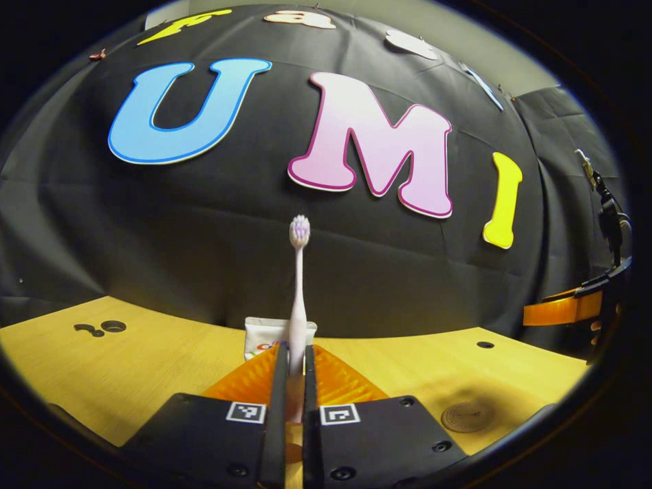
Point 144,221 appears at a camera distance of twelve inches.
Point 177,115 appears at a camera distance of eleven inches.
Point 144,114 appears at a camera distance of nine inches.
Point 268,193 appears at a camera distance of fourteen inches.
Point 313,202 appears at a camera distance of fourteen inches.
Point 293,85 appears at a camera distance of twelve inches.
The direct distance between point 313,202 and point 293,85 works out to eleven inches.
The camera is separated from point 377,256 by sixteen inches.
